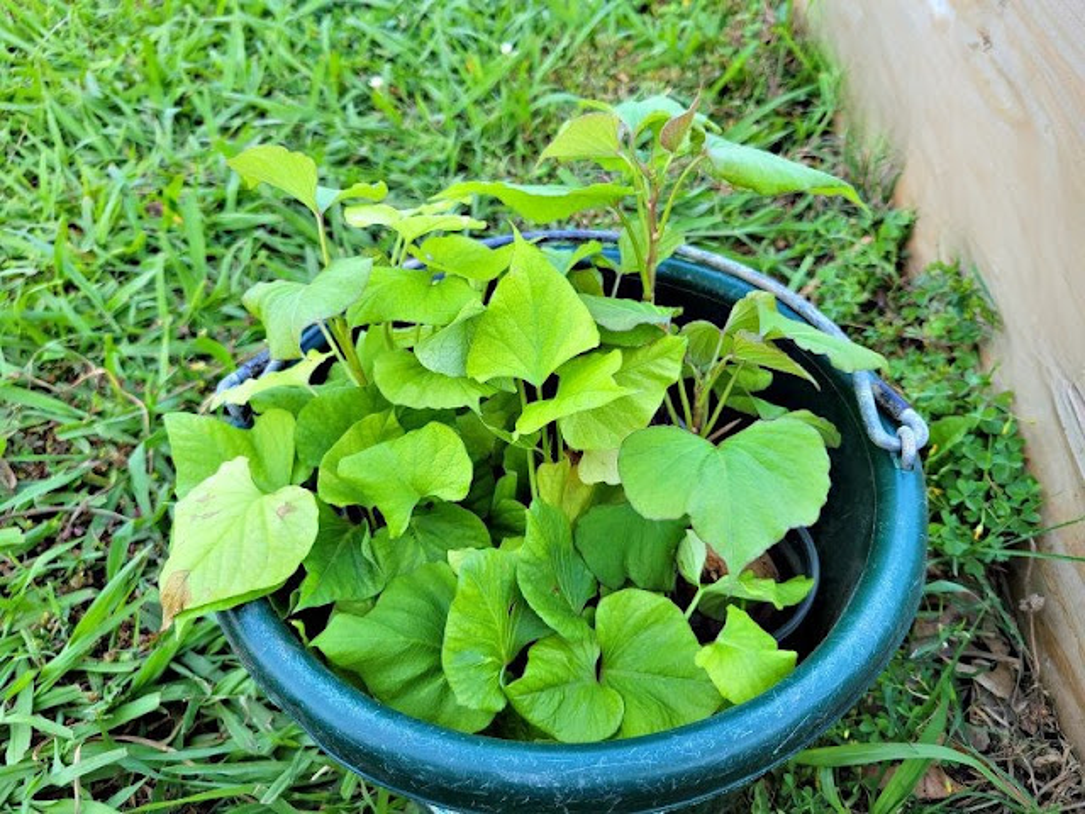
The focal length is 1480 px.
Determine the length of the young green leaf located at x=729, y=484. Roughly is fine.
Approx. 4 inches.
